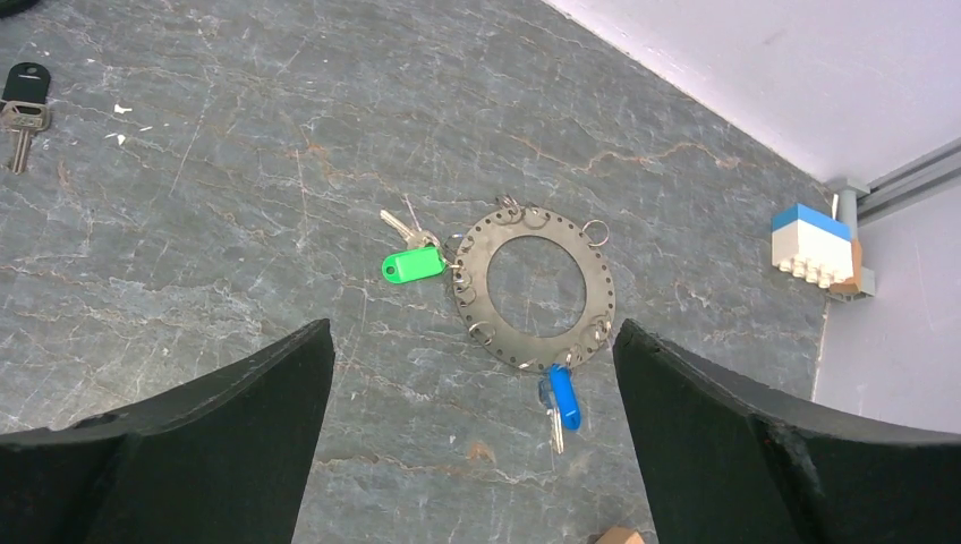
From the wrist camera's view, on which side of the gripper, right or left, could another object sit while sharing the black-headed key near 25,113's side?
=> left
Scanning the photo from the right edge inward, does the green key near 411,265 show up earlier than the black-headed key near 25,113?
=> yes
